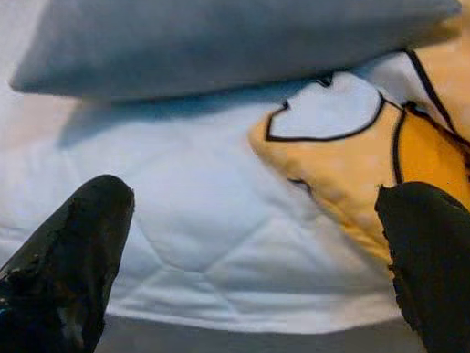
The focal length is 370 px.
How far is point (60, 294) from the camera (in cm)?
6.3
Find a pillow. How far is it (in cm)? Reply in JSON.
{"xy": [143, 23], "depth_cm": 30.3}
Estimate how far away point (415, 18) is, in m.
0.281
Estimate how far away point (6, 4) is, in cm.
86.6
